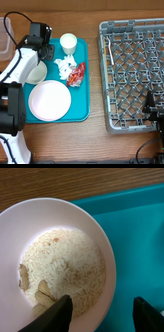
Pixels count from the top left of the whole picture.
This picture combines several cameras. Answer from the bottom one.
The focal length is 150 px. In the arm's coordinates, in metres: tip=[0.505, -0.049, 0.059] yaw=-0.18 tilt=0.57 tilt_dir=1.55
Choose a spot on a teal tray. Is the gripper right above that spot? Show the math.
Teal tray: at (152, 227)
Going straight down, the gripper lands at: (105, 293)
Gap right in the image ≈ 0.046 m
Gap up in the image ≈ 0.063 m
Image right, in the arm's axes = (cos(yaw), sin(yaw)) = (cos(-0.18), sin(-0.18)) = (0.984, -0.179)
Image up, in the arm's axes = (-sin(yaw), cos(yaw)) = (0.179, 0.984)
Move = gap right × image right + gap up × image up = 0.046 × (0.984, -0.179) + 0.063 × (0.179, 0.984) = (0.057, 0.054) m
Target = tip + move = (0.505, -0.049) + (0.057, 0.054) = (0.562, 0.005) m
Distance to move = √(0.057² + 0.054²) = 0.079 m
Lined up (within 0.02 m)? 0.079 ≥ 0.02, so no
